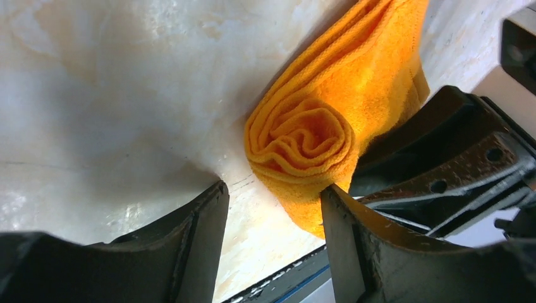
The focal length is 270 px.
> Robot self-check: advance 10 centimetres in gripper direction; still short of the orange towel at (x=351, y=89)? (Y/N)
N
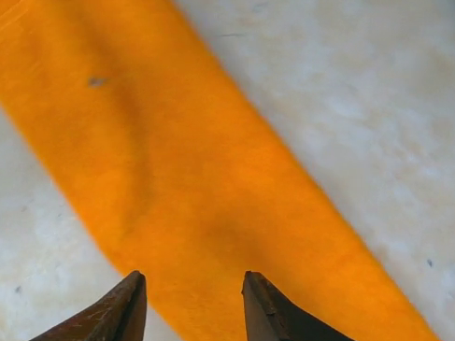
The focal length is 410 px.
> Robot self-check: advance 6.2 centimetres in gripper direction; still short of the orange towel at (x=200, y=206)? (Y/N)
Y
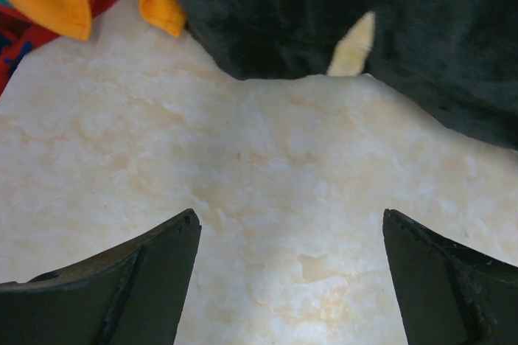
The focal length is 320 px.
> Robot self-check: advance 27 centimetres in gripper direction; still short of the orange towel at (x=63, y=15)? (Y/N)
N
